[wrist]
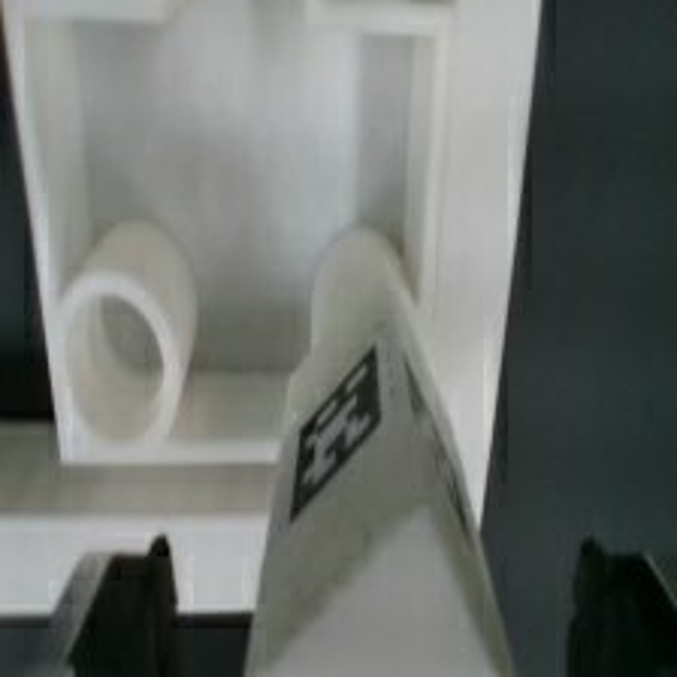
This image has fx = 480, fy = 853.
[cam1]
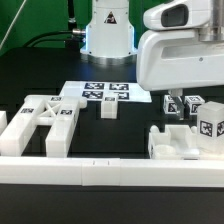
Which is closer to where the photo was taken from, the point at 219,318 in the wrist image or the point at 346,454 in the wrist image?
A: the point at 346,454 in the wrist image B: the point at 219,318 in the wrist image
A: the point at 346,454 in the wrist image
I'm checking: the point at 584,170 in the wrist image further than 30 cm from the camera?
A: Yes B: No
B: No
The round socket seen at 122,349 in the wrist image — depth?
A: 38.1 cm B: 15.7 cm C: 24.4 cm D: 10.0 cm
B: 15.7 cm
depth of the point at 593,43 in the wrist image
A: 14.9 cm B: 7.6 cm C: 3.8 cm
A: 14.9 cm
